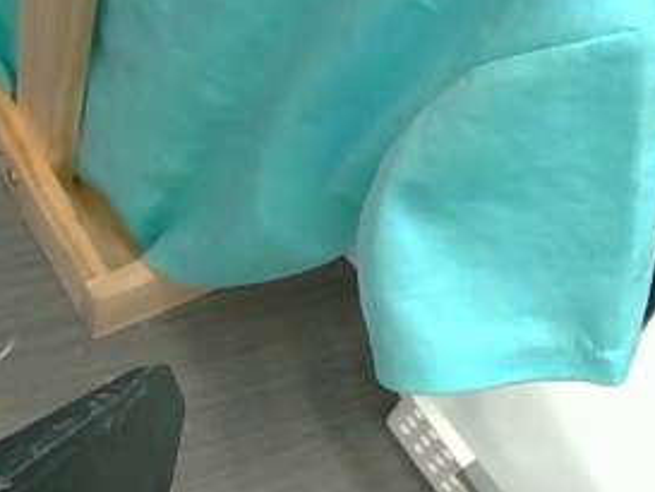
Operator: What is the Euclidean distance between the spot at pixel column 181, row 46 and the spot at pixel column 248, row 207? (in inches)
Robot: Roughly 3.1 inches.
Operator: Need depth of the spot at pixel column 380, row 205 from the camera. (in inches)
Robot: Roughly 12.8 inches.
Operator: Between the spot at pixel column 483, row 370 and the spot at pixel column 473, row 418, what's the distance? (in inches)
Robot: Roughly 11.9 inches.
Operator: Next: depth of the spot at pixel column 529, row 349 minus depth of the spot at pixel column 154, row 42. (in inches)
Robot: Roughly -4.7 inches.
